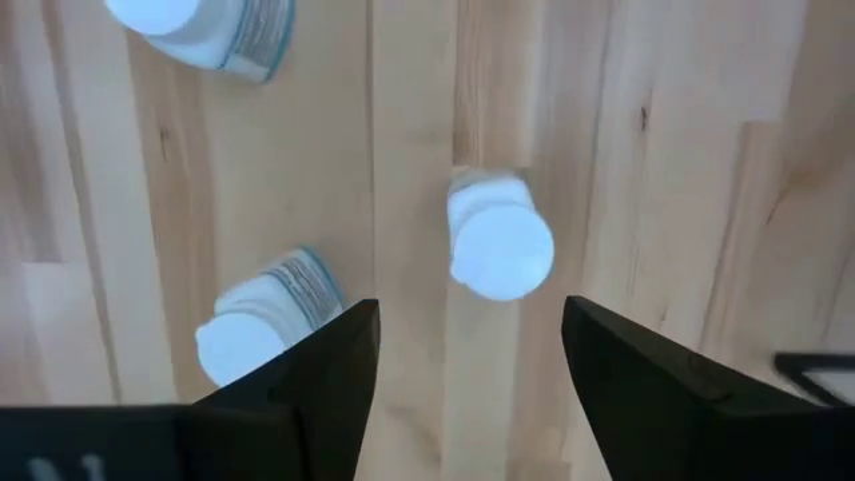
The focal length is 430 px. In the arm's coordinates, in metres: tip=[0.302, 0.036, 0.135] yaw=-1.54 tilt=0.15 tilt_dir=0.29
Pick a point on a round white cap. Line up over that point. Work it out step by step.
Round white cap: at (498, 246)
Spot straight below the gripper: (464, 259)
Error right in the picture ≈ 0.013 m
Error up in the picture ≈ 0.005 m
Picture right, in the arm's axes = (cos(yaw), sin(yaw)) = (cos(-1.54), sin(-1.54)) = (0.031, -1.000)
Picture up, in the arm's axes = (-sin(yaw), cos(yaw)) = (1.000, 0.031)
Move = error right × picture right + error up × picture up = 0.013 × (0.031, -1.000) + 0.005 × (1.000, 0.031) = (0.005, -0.013) m
Target = tip + move = (0.302, 0.036) + (0.005, -0.013) = (0.307, 0.023) m
Distance to move = √(0.005² + (-0.013)²) = 0.014 m
Lined up before moving (within 0.02 m)? 0.014 < 0.02, so yes
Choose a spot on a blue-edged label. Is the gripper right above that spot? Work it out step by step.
Blue-edged label: at (309, 286)
Spot straight below the gripper: (464, 259)
Error right in the picture ≈ -0.078 m
Error up in the picture ≈ -0.029 m
Picture right, in the arm's axes = (cos(yaw), sin(yaw)) = (cos(-1.54), sin(-1.54)) = (0.031, -1.000)
Picture up, in the arm's axes = (-sin(yaw), cos(yaw)) = (1.000, 0.031)
Move = error right × picture right + error up × picture up = -0.078 × (0.031, -1.000) + (-0.029) × (1.000, 0.031) = (-0.031, 0.077) m
Target = tip + move = (0.302, 0.036) + (-0.031, 0.077) = (0.271, 0.113) m
Distance to move = √((-0.031)² + 0.077²) = 0.083 m
Lined up (within 0.02 m)? 0.083 ≥ 0.02, so no
